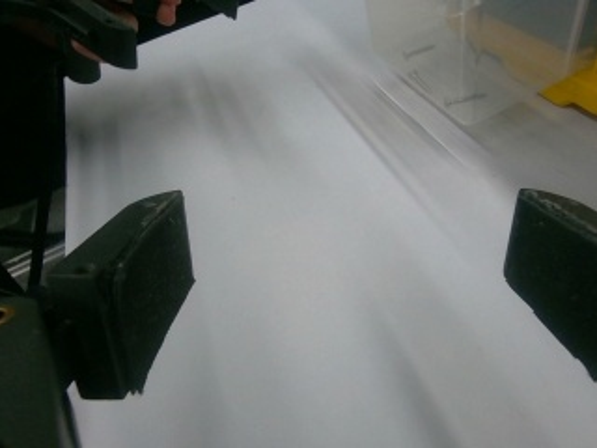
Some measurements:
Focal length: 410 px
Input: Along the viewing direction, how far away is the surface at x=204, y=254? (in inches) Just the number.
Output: 9.7
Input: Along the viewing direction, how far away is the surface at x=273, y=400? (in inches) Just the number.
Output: 7.0
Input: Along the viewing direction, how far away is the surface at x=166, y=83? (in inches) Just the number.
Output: 15.8
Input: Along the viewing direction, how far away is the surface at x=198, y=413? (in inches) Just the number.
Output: 7.3
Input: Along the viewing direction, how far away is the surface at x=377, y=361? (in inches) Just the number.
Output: 7.0
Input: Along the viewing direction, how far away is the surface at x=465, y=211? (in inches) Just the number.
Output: 8.5
